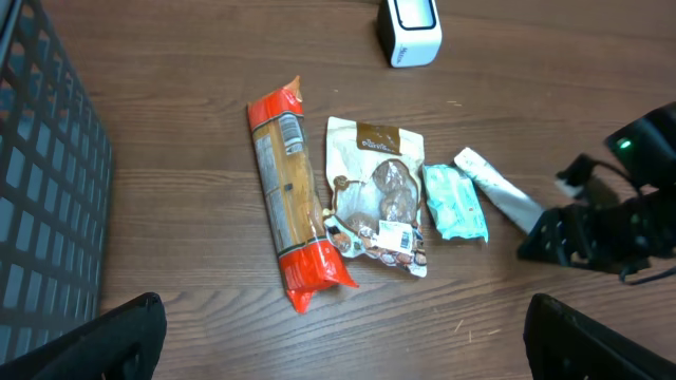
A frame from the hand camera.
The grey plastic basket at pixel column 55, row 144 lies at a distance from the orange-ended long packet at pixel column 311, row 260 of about 255 millimeters.
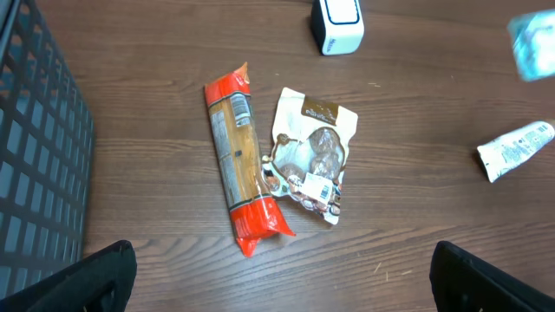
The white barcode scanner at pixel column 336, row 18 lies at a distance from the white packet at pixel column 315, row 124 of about 235 millimeters.
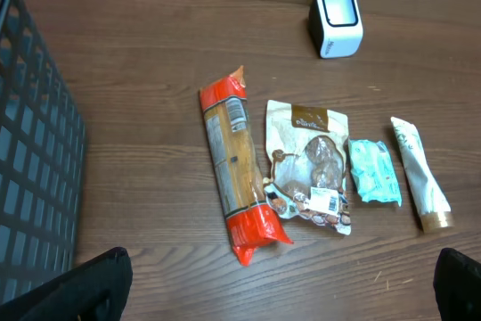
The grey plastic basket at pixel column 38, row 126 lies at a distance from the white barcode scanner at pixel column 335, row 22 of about 507 millimeters.
